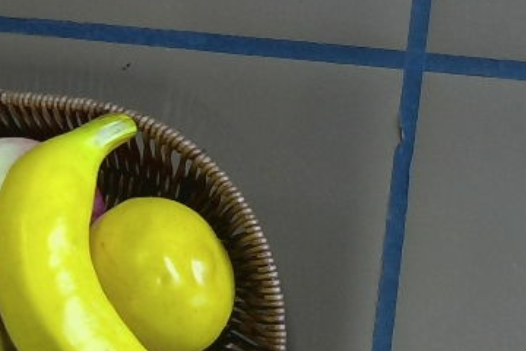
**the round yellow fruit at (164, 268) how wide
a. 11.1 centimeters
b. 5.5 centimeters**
b

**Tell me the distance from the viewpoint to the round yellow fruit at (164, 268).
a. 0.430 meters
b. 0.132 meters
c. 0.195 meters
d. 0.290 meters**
d

